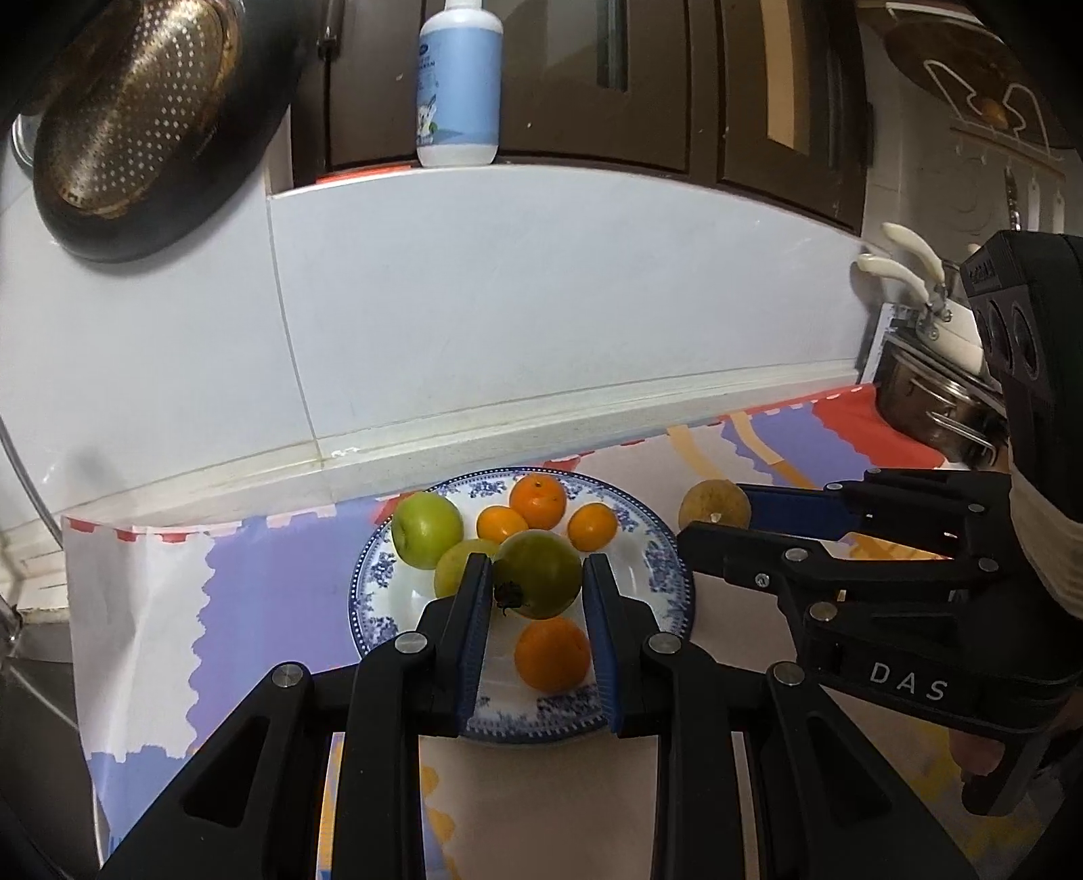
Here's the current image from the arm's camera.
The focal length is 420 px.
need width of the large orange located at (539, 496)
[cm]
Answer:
4.0
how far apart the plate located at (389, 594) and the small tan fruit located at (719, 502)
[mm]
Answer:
202
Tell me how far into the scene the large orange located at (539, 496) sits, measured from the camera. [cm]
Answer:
28.7
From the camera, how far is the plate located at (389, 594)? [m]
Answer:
0.242
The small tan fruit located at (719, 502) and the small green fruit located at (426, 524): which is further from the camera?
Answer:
small green fruit
